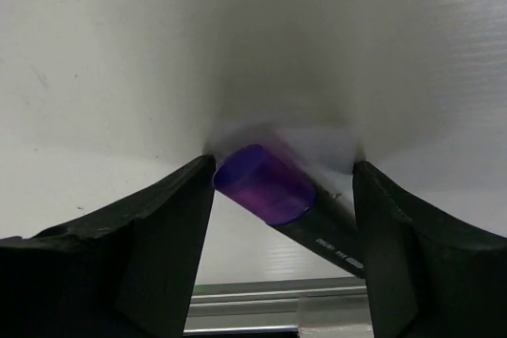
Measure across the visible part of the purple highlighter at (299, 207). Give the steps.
Real span ≈ 2.2 cm
Opposite edges: (283, 233), (315, 185)
Span in pixels = √((315 - 283)² + (233 - 185)²) = 58 px
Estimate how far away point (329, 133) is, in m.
0.138
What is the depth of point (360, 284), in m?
0.228
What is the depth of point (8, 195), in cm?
17.0
